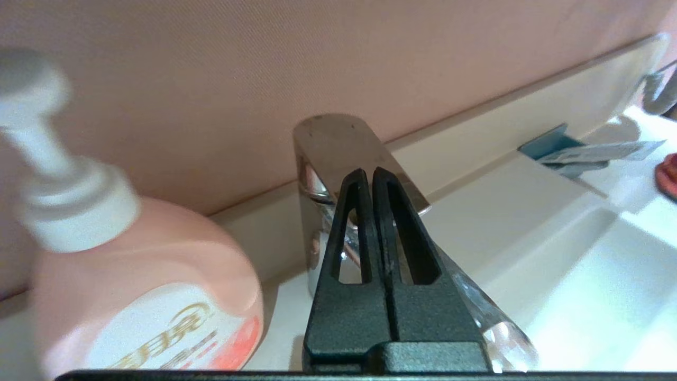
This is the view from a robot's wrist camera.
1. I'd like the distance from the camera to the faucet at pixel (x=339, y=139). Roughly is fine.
Estimated at 17 cm.
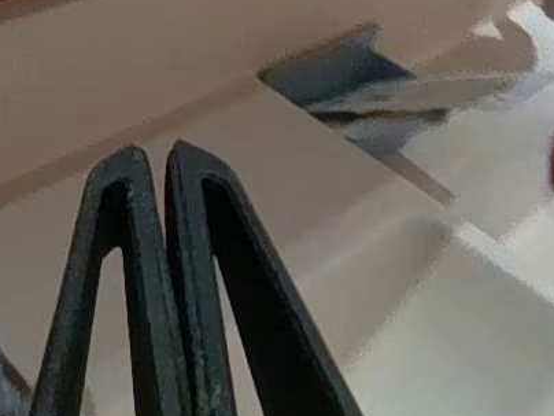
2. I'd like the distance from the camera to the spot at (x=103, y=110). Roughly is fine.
Estimated at 39 cm.
